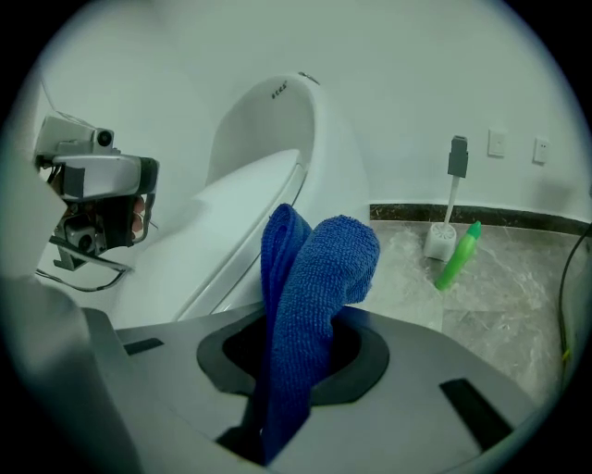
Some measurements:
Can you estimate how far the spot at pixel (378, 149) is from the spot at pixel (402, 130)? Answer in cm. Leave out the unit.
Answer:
11.9
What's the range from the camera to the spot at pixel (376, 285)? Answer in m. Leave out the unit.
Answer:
0.467
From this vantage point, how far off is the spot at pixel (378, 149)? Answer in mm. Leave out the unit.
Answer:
450
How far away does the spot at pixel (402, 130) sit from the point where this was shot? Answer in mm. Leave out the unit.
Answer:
360
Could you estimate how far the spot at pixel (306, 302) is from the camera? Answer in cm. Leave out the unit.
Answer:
6.2
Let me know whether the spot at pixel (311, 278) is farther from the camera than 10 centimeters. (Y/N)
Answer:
N
